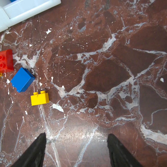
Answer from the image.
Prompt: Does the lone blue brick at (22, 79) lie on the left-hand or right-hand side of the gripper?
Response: For the lone blue brick at (22, 79), it's left.

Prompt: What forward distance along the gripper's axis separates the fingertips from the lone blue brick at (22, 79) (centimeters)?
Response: Estimated 11.9 cm.

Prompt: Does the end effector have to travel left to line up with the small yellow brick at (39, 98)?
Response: yes

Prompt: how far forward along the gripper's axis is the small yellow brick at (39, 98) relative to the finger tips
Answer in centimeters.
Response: Roughly 9.6 cm.

